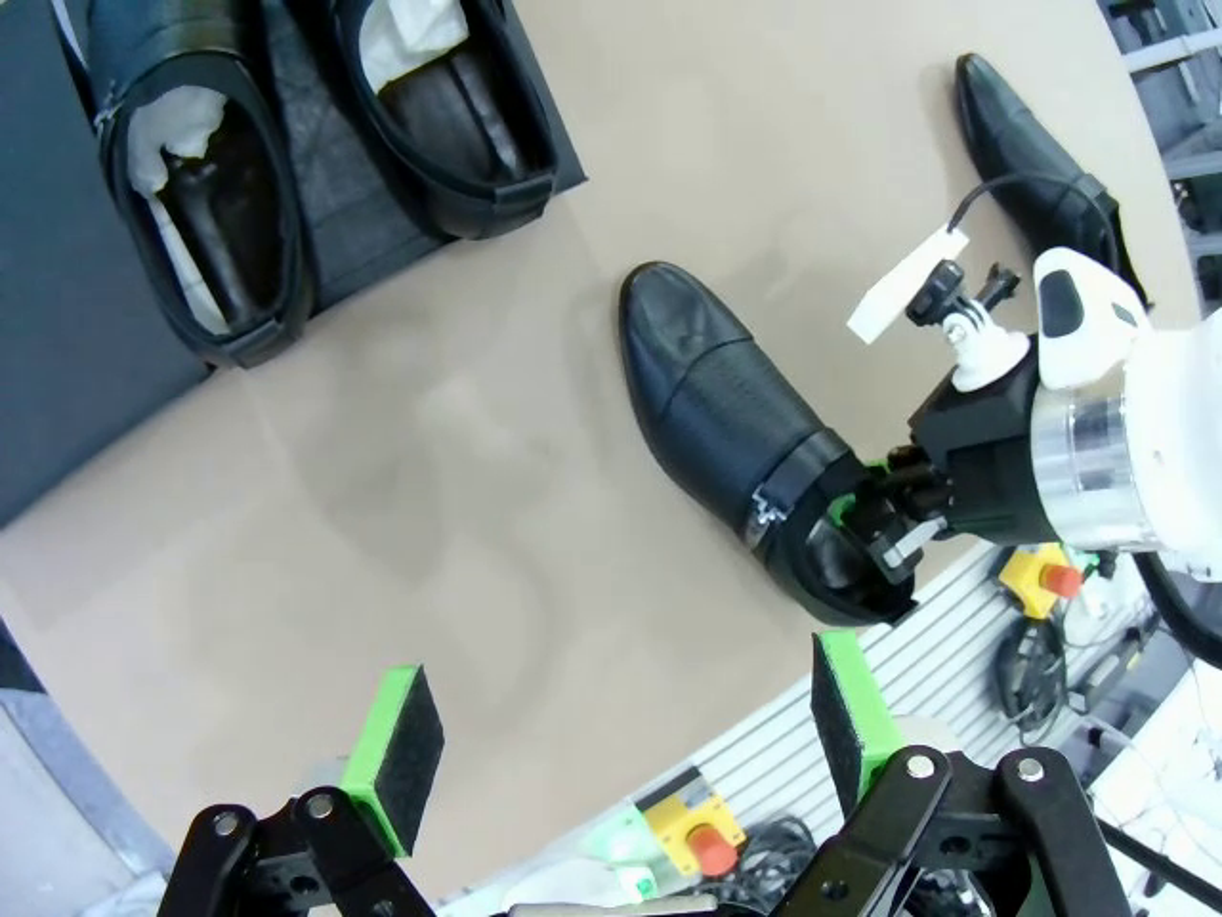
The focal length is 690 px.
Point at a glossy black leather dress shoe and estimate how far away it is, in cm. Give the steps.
Pixel: (736, 438)
Edges: (621, 302), (896, 620)
Apparent size = sqrt((896 - 621)**2 + (620 - 302)**2) = 420 px
True size ~ 26.0 cm
Distance from the camera = focal length * true size / apparent size = 690 * 26.0 / 420 = 42.7 cm
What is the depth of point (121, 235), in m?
0.27
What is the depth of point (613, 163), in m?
0.42
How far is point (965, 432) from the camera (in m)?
0.28
